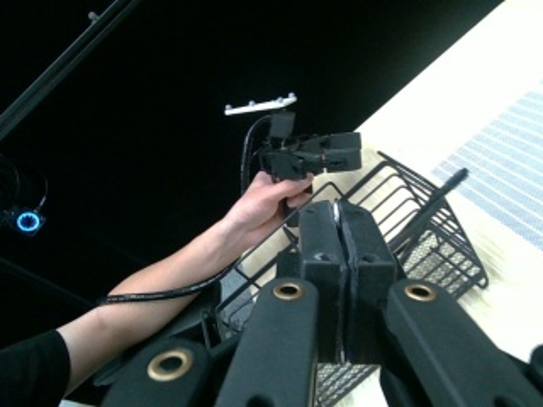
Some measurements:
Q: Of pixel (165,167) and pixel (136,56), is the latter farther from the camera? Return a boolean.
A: false
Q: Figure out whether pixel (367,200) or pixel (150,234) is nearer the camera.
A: pixel (367,200)
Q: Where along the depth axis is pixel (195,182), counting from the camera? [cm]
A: roughly 124.0 centimeters
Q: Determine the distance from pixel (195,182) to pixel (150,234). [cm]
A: roughly 26.4 centimeters
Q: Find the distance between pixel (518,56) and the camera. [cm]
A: roughly 46.0 centimeters
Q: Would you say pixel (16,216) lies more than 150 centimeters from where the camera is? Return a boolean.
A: false
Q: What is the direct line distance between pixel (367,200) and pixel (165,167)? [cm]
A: roughly 84.7 centimeters
